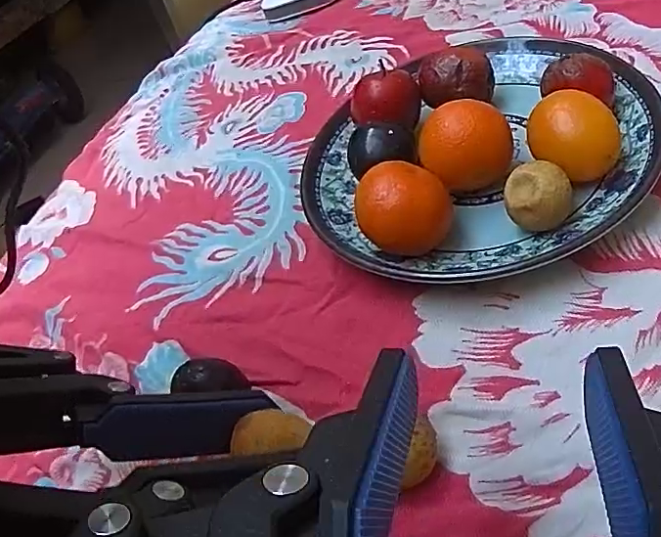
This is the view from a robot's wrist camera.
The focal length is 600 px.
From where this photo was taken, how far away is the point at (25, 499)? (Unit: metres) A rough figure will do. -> 0.10m
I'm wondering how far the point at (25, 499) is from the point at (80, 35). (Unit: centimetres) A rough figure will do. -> 294cm
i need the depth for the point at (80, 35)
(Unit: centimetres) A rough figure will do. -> 256cm
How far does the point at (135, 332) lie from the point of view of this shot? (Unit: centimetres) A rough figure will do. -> 25cm
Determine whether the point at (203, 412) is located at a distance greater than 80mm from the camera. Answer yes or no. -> yes
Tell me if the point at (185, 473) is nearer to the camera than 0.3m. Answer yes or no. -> yes
